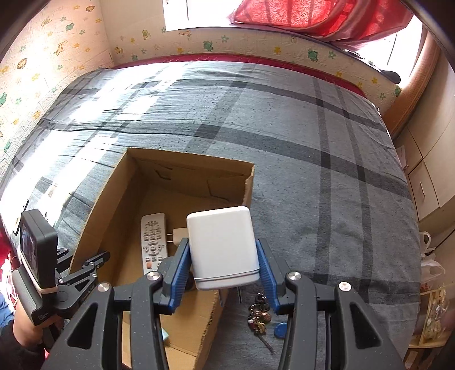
What's the camera's distance to the grey checked bedspread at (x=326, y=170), in centimeters?
Answer: 36.1 cm
For a 8.2 cm opening, is the white rounded-corner plastic block narrow enough?
Answer: yes
What's the range from the camera to the white rounded-corner plastic block, in centimeters?
Answer: 10.2 cm
what is distance of the blue fob to the camera
Measure in centimeters.
Answer: 20.7 cm
